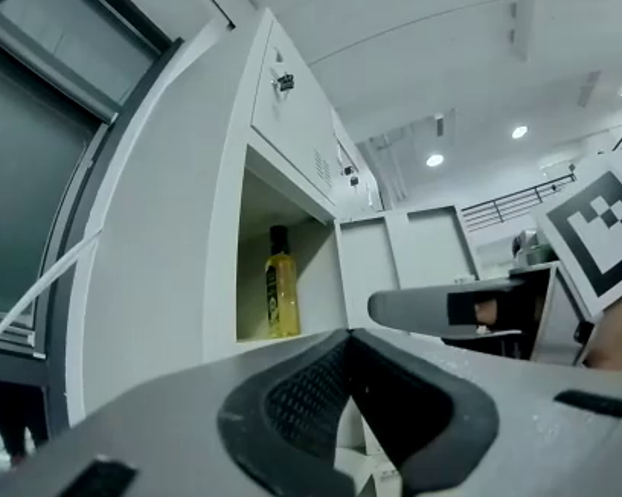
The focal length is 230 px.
> In this picture, how far from the camera is the bottle at [282, 282]?
413 mm
> Which sits closer to the camera, the surface at [476, 400] or the surface at [497, 323], in this frame?
the surface at [476, 400]
> Camera distance of the surface at [470, 173]?
4775 mm
> How far from the camera would you say the surface at [290, 54] is?
445 mm
> Give me the depth of the surface at [416, 320].
137 mm
> Which is closest to the camera between the surface at [198, 308] and the surface at [234, 226]?
the surface at [198, 308]
> Find the real distance, not the image one, between the bottle at [282, 282] and the surface at [290, 54].
528 mm
